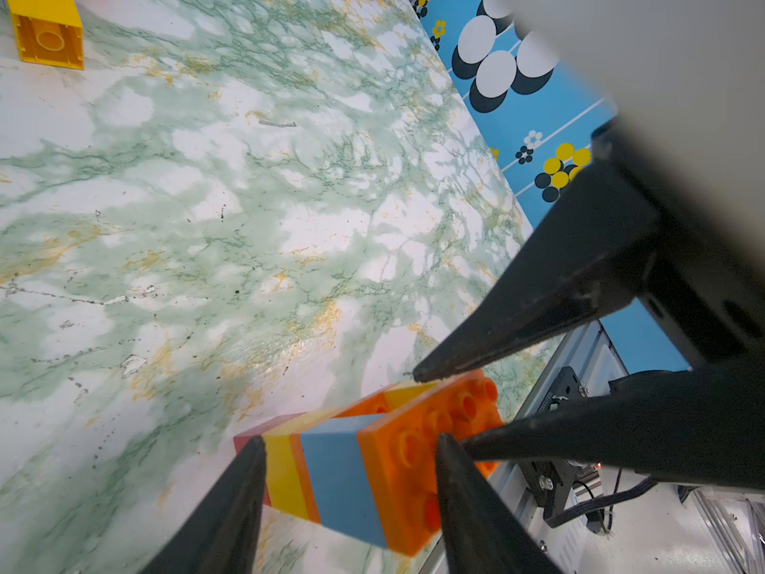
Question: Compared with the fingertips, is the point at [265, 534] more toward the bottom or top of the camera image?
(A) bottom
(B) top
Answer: (A)

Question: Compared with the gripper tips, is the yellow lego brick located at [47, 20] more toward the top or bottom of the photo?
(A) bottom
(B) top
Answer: (B)

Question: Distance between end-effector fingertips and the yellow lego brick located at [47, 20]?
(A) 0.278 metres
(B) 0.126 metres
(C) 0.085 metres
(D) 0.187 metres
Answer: (A)

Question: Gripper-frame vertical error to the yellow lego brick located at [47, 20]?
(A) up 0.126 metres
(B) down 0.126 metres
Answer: (A)

